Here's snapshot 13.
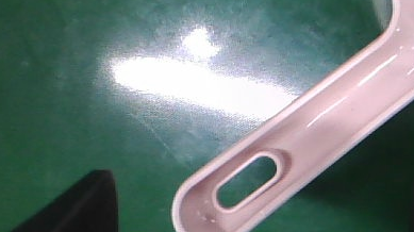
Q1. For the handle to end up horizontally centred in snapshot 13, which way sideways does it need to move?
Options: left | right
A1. left

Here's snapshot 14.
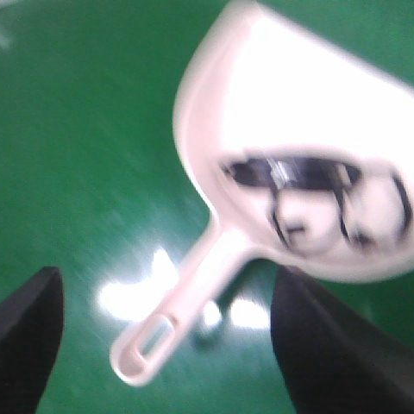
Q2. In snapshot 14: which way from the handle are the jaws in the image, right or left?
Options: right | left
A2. right

